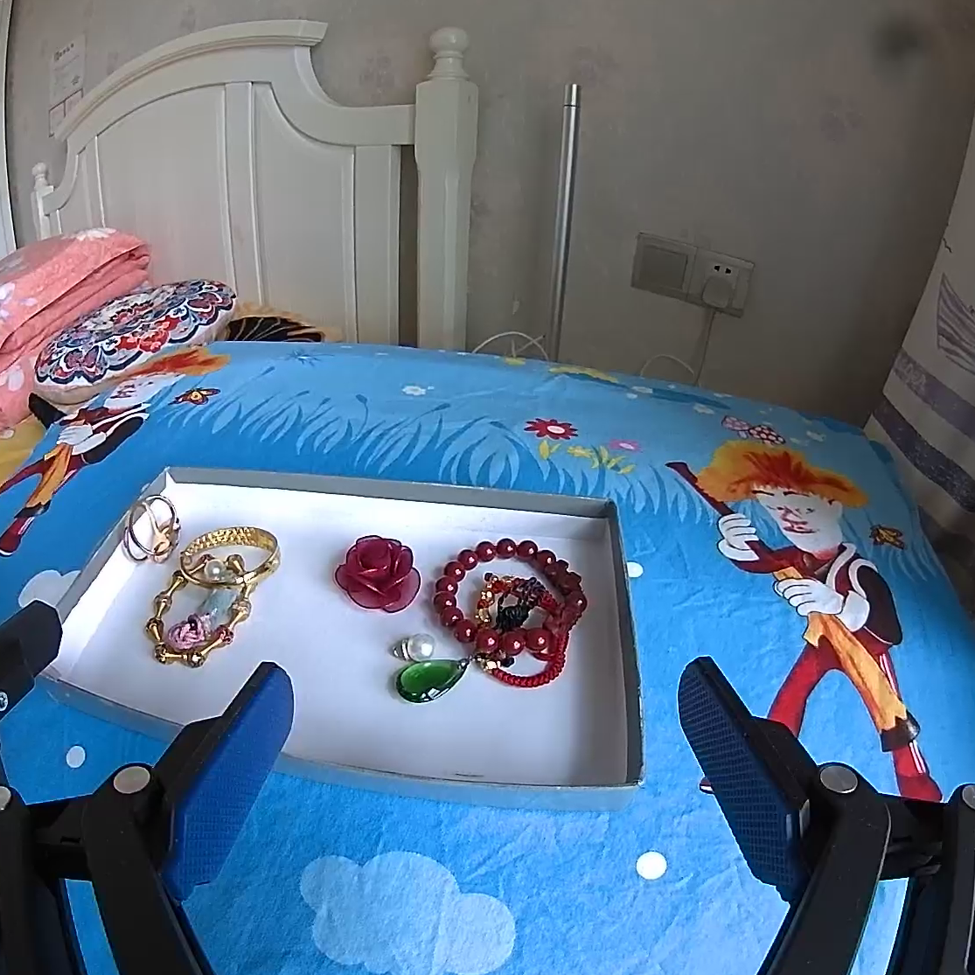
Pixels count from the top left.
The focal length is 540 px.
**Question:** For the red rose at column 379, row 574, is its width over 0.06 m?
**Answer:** no

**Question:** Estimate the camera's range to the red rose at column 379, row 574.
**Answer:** 27.1 cm

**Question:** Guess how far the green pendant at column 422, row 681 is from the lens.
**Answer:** 23.9 cm

